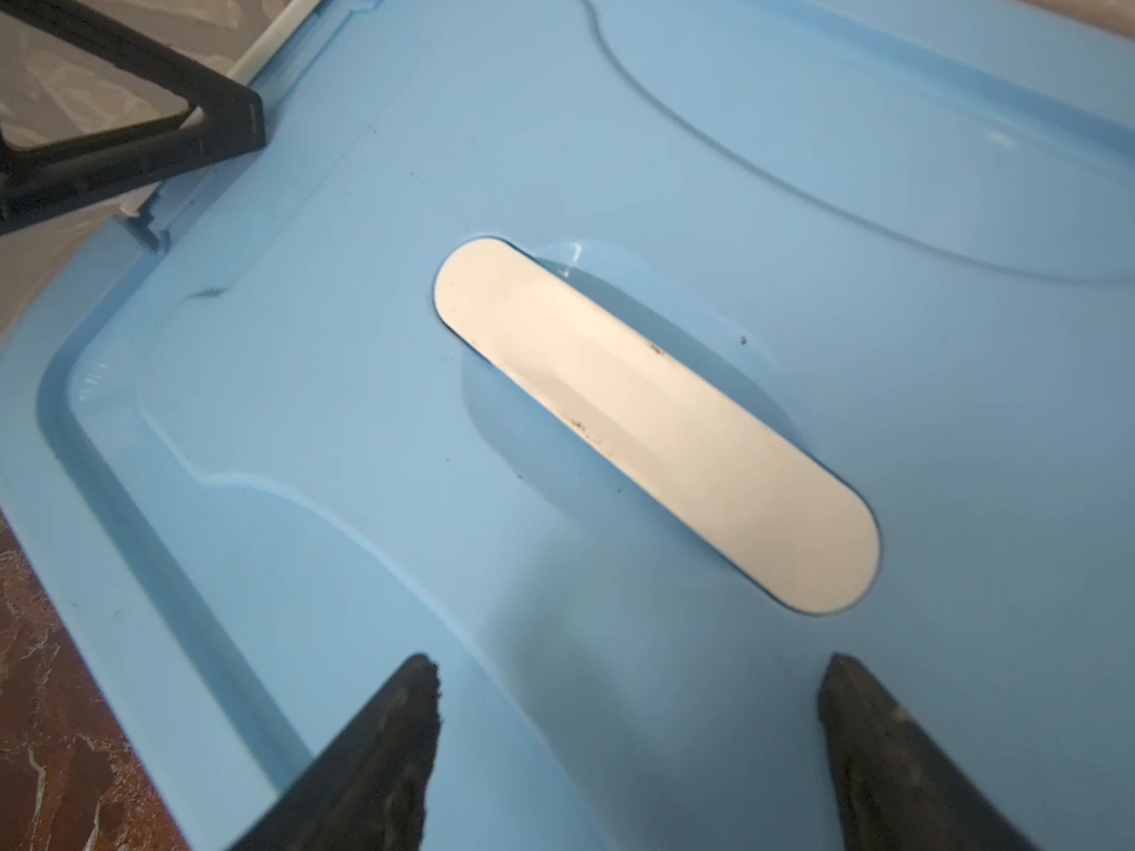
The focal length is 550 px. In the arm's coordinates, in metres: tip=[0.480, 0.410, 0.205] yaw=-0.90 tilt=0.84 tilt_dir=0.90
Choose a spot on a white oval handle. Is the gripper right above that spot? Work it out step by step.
White oval handle: pixel (720, 469)
Going straight down, the gripper lands at: (626, 673)
Error right in the image ≈ 0.020 m
Error up in the image ≈ 0.034 m
Image right, in the arm's axes = (cos(yaw), sin(yaw)) = (cos(-0.90), sin(-0.90)) = (0.622, -0.783)
Image up, in the arm's axes = (-sin(yaw), cos(yaw)) = (0.783, 0.622)
Move = error right × image right + error up × image up = 0.020 × (0.622, -0.783) + 0.034 × (0.783, 0.622) = (0.039, 0.005) m
New position = tip + move = (0.480, 0.410) + (0.039, 0.005) = (0.519, 0.415) m
Length of the move = √(0.039² + 0.005²) = 0.039 m
Lined up (within 0.02 m)? 0.039 ≥ 0.02, so no
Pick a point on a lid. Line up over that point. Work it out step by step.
Lid: pixel (1029, 266)
Going straight down, the gripper lands at: (626, 673)
Error right in the image ≈ 0.083 m
Error up in the image ≈ 0.069 m
Image right, in the arm's axes = (cos(yaw), sin(yaw)) = (cos(-0.90), sin(-0.90)) = (0.622, -0.783)
Image up, in the arm's axes = (-sin(yaw), cos(yaw)) = (0.783, 0.622)
Move = error right × image right + error up × image up = 0.083 × (0.622, -0.783) + 0.069 × (0.783, 0.622) = (0.106, -0.022) m
New position = tip + move = (0.480, 0.410) + (0.106, -0.022) = (0.586, 0.388) m
Length of the move = √(0.106² + (-0.022)²) = 0.108 m
Lined up already (within 0.02 m)? 0.108 ≥ 0.02, so no
